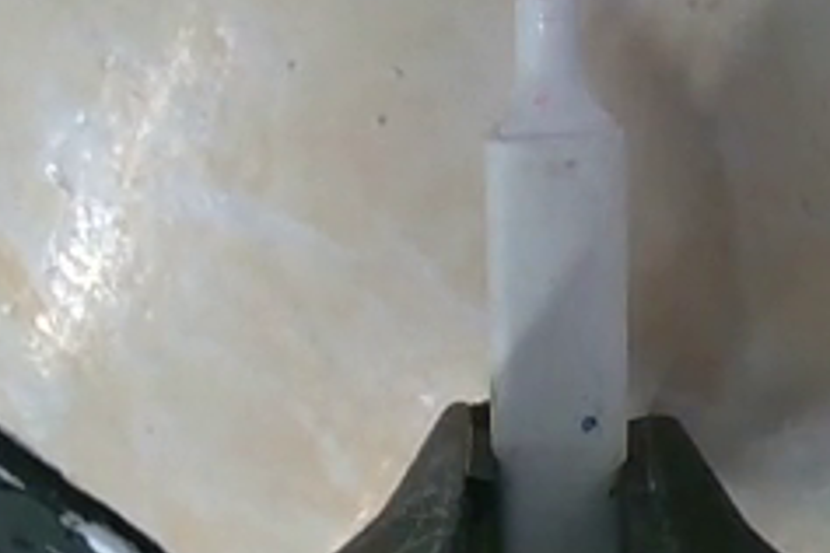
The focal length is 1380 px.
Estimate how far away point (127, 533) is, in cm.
19.4
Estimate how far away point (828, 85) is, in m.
0.125
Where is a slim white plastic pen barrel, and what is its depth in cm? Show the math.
Location: (558, 148)
Edge pixels: (495, 448), (621, 448)
Apparent size = 621 - 495 = 126 px
Physical size ≈ 1.2 cm
Distance from the camera = focal length * physical size / apparent size = 1380 * 1.2 / 126 = 13.1 cm
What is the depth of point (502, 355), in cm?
12.7
